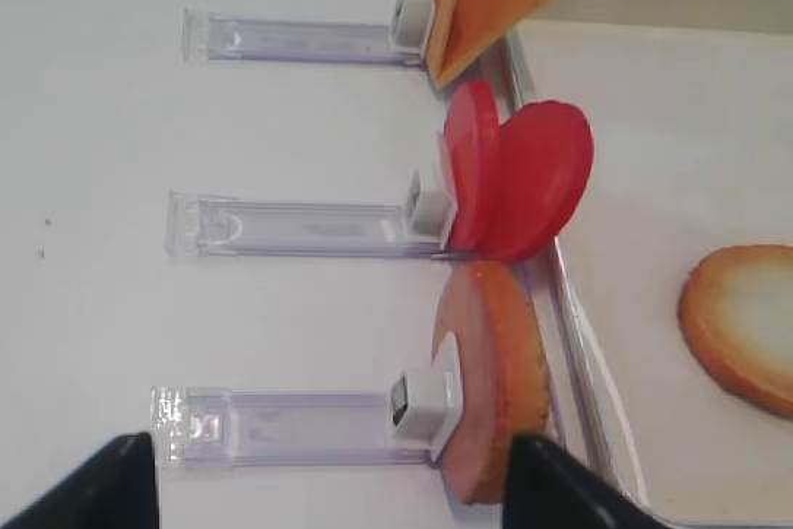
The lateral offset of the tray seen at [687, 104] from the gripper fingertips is 23.3 centimeters right.
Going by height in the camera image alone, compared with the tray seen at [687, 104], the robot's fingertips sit lower.
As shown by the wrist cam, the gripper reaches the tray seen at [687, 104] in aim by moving up.
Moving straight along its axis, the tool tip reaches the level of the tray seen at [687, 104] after 36.9 centimeters.
